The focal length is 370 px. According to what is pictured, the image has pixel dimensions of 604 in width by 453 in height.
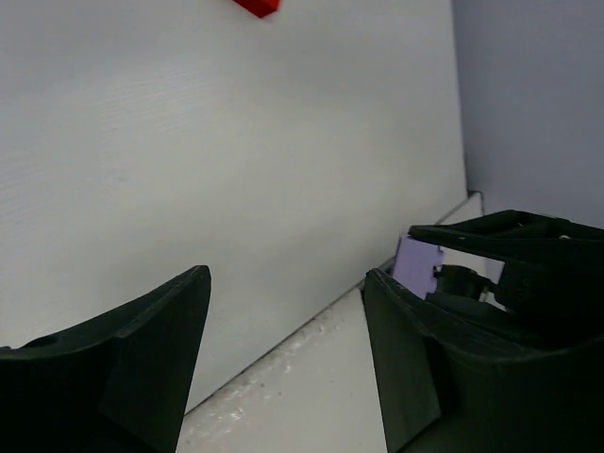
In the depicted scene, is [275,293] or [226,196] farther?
[275,293]

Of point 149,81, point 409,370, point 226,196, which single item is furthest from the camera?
point 226,196

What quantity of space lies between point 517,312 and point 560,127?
0.54 meters

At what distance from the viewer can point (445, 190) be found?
2.229 feet

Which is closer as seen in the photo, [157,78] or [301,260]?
[157,78]

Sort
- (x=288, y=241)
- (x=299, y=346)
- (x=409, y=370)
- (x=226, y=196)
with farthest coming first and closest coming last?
(x=299, y=346) > (x=288, y=241) > (x=226, y=196) > (x=409, y=370)

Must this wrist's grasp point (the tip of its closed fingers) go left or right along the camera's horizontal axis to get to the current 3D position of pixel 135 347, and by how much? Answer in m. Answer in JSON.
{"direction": "left", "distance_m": 0.032}

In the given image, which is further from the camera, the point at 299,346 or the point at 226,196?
the point at 299,346

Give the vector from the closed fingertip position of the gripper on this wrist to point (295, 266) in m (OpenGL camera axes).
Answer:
(0.002, -0.027, -0.325)

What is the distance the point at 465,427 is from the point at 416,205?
0.60m

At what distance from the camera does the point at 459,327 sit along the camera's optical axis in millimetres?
85

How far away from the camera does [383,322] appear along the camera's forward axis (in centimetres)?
11.3

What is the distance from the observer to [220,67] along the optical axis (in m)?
0.37

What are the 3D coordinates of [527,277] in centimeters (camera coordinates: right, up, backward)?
(13.7, -2.7, -21.8)

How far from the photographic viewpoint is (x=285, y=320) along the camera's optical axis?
0.48m

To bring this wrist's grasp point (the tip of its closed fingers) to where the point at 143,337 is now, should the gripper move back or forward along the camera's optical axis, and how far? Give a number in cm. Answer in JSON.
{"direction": "back", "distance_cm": 6.1}

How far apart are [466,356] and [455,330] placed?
2.4 cm

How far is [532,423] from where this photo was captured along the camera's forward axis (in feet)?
0.15

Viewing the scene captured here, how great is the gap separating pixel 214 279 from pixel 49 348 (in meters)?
0.34

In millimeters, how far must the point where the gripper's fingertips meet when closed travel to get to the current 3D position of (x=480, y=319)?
114

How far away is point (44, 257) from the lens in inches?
11.78

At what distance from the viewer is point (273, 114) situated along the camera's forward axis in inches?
16.46

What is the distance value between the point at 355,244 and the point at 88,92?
37.7 cm

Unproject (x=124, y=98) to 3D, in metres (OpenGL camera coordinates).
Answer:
(-0.151, 0.116, -0.318)

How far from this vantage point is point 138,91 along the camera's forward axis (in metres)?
0.32

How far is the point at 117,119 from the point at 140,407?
0.29m

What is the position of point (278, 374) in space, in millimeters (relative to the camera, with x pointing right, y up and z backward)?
(-26, -187, -484)
